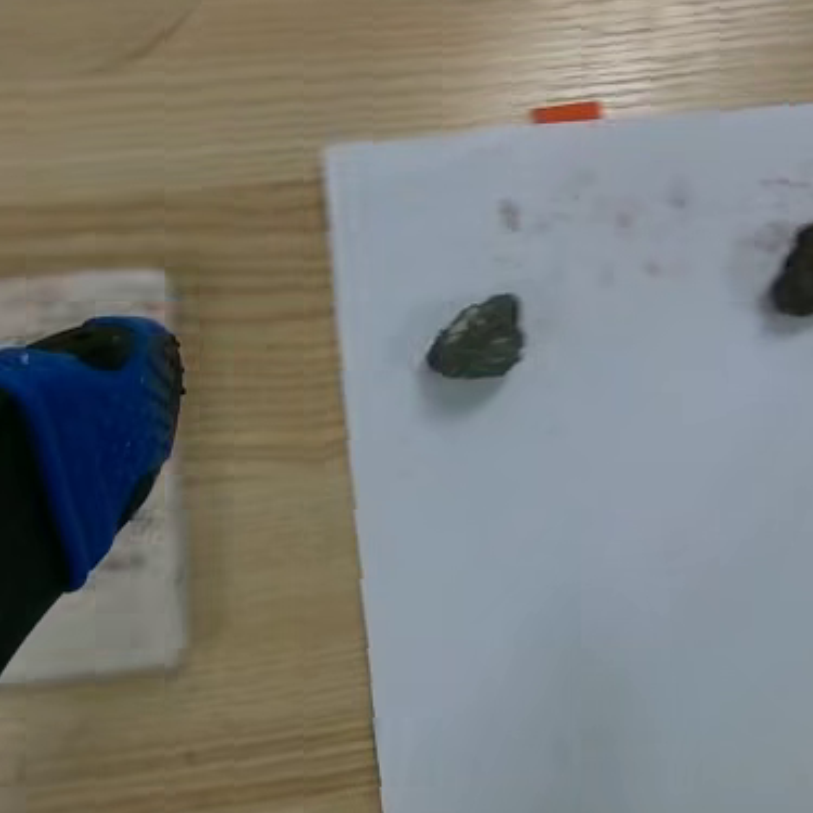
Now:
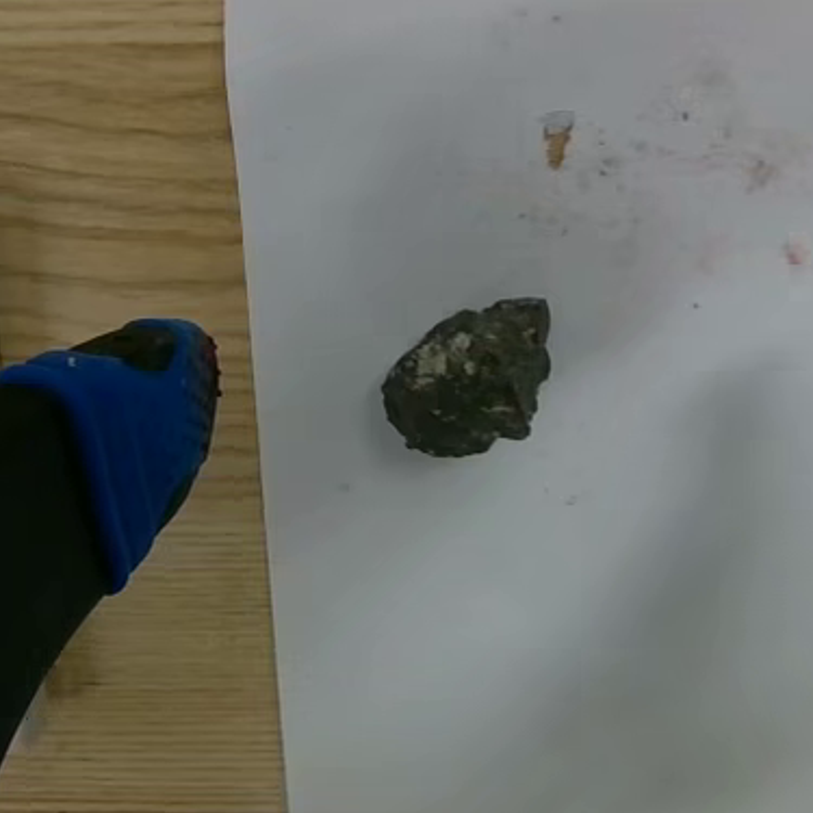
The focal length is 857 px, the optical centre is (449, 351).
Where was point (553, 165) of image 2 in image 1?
[508, 228]
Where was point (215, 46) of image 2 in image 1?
[317, 181]
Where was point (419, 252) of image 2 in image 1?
[439, 283]
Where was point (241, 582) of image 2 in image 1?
[335, 521]
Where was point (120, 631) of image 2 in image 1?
[246, 573]
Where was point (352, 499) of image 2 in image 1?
[408, 448]
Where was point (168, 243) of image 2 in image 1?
[288, 291]
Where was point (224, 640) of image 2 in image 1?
[322, 571]
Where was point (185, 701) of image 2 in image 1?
[293, 629]
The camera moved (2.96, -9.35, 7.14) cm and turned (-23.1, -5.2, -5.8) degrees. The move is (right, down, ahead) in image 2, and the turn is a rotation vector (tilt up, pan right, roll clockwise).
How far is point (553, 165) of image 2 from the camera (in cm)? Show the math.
In image 1: (508, 228)
Lens distortion: small
Without the rotation = (508, 228) rotated by (23.1, 5.2, 5.8) degrees = (637, -160)
Shift in y = -160 − 165 = -325 px
Pixels from centre = -160 − 351 = -511 px
Depth = (focal length × move down − pixels from centre × move ahead) ÷ shift = (857 × (-9.35) − (-511) × 7.14) ÷ (-325) = (-8012.95 − (-3648.54)) ÷ (-325) = -4364.41 ÷ (-325) = 13.4 cm
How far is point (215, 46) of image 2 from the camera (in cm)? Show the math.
In image 1: (317, 181)
Lens distortion: small
Without the rotation = (317, 181) rotated by (23.1, 5.2, 5.8) degrees = (420, -241)
Shift in y = -241 − 46 = -287 px
Pixels from centre = -241 − 351 = -592 px
Depth = (focal length × move down − pixels from centre × move ahead) ÷ shift = (857 × (-9.35) − (-592) × 7.14) ÷ (-287) = (-8012.95 − (-4226.88)) ÷ (-287) = -3786.07 ÷ (-287) = 13.2 cm
